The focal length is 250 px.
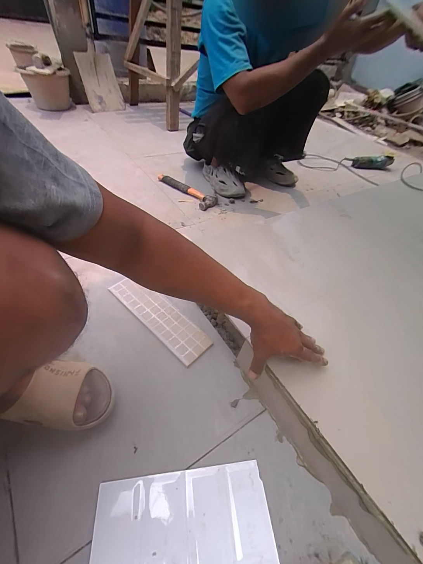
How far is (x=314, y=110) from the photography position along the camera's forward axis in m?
0.910

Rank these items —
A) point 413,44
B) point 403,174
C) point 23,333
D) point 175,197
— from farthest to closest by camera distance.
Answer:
point 403,174 > point 175,197 > point 413,44 > point 23,333

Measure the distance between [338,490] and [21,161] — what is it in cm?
57.2

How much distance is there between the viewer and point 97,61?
4.684ft

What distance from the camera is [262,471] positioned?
1.368 feet

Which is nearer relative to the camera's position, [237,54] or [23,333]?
[23,333]

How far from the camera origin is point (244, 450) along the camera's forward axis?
0.434m

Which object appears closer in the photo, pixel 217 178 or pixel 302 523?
pixel 302 523

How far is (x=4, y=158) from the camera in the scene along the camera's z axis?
155 millimetres

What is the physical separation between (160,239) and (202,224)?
61.5 cm

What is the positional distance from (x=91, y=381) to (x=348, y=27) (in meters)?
0.968

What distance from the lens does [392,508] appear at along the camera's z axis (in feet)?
1.083

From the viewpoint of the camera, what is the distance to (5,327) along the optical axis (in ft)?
0.500

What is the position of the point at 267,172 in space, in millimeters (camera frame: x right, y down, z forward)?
(257, -503, 1158)

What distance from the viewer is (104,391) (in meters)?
0.453

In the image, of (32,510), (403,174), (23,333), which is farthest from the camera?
(403,174)

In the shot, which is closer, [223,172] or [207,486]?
[207,486]

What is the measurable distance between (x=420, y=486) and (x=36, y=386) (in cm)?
58.3

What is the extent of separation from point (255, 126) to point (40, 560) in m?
1.102

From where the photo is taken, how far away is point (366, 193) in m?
0.916

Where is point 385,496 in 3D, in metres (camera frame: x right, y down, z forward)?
(0.234, 0.288, 0.339)

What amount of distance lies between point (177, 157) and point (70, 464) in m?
1.259

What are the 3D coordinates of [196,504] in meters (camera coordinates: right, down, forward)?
(-0.022, 0.333, 0.378)
